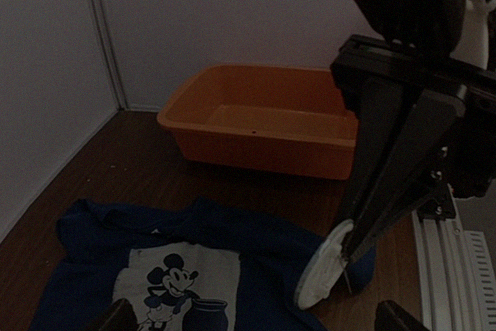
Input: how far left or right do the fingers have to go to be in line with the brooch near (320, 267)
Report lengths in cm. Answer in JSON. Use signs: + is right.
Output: {"right_cm": 2.5}
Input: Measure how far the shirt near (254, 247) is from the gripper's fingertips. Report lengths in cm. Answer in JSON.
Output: {"result_cm": 31.9}
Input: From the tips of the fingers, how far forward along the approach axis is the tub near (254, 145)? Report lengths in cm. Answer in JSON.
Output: {"result_cm": 40.2}
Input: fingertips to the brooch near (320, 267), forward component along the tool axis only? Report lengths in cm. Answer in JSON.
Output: {"result_cm": 2.3}
